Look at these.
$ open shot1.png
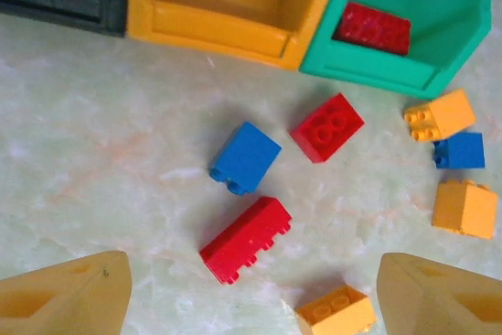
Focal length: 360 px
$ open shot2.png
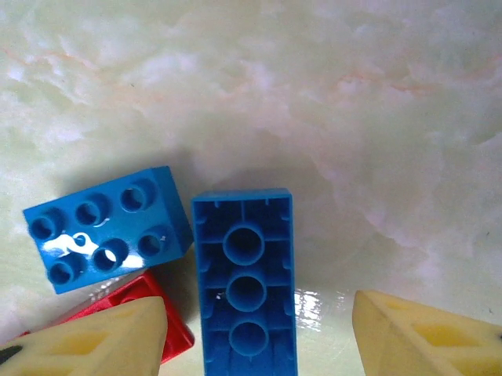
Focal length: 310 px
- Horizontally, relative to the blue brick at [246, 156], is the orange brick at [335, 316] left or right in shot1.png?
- right
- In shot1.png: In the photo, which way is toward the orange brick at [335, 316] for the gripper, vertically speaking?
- down
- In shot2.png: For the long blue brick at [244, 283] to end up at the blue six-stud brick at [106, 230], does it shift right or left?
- left
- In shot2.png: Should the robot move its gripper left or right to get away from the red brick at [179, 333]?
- right
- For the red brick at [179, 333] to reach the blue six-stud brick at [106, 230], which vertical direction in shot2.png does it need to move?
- up
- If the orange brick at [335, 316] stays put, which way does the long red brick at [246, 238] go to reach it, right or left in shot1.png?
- right
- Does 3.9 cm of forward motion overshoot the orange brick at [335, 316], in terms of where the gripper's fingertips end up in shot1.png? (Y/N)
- N
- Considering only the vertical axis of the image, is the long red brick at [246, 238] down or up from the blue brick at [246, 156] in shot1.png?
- down
